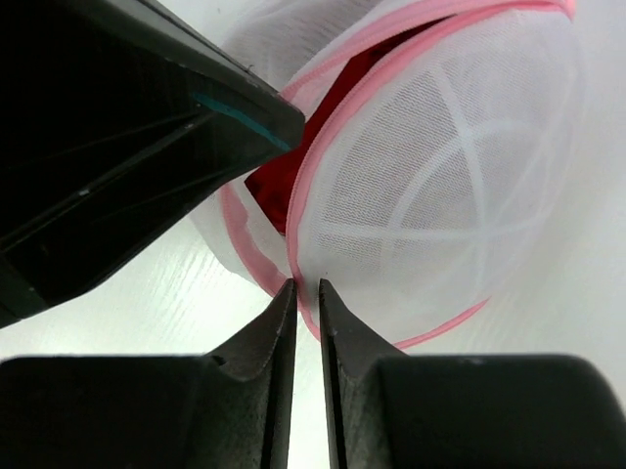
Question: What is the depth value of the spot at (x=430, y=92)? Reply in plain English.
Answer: Measured from the camera, the spot at (x=430, y=92) is 122 mm away.

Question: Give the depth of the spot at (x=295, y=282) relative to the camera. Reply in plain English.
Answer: The distance from the camera to the spot at (x=295, y=282) is 146 mm.

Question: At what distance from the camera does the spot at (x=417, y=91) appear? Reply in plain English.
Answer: The camera's distance to the spot at (x=417, y=91) comes out to 121 mm.

